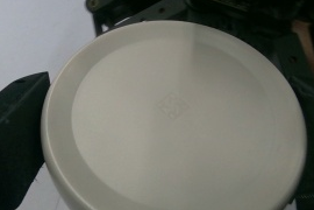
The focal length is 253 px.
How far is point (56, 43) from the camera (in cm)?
31.6
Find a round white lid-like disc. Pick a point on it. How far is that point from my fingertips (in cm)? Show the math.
Where the fingertips would meet: at (162, 98), depth ≈ 10.8 cm
Round white lid-like disc: at (175, 127), depth ≈ 7.1 cm
Forward = object depth - fingertip depth = 7.1 - 10.8 = -3.7 cm
Right of the fingertips ≈ 0.2 cm
Down from the fingertips ≈ 1.0 cm
Straight-line distance = √(forward² + right² + down²) = √((-3.7)² + 0.2² + 1.0²) = 3.8 cm
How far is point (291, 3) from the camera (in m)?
0.095
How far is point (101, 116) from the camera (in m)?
0.073
